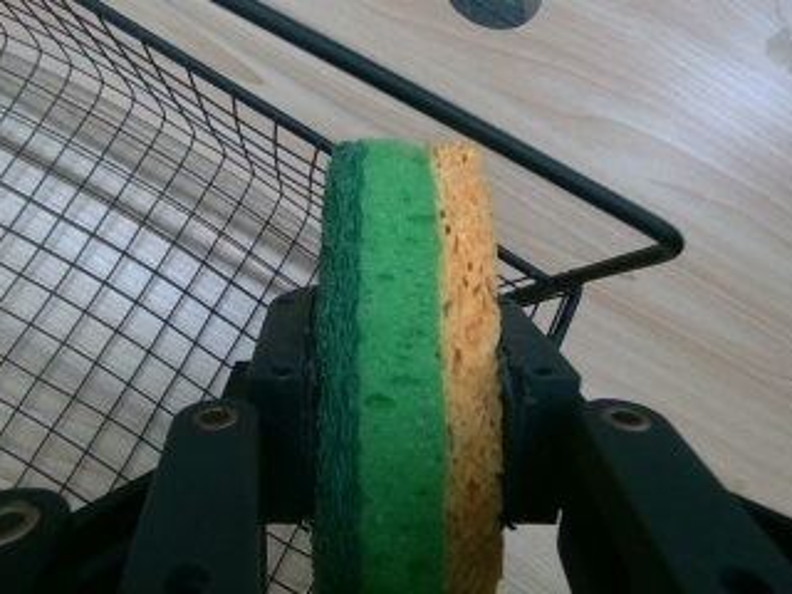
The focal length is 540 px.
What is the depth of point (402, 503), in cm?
6.9
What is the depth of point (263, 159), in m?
0.214
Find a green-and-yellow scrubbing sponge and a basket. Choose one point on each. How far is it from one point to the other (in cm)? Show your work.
Green-and-yellow scrubbing sponge: pixel (407, 318), depth ≈ 7.4 cm
Basket: pixel (68, 201), depth ≈ 19.8 cm
Difference in the image plane ≈ 11.7 cm
Depth difference = 19.8 - 7.4 = 12.4 cm
Total distance = √(difference in the image plane² + depth difference²) = √(11.7² + 12.4²) = 17.0 cm
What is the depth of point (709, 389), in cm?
22.1
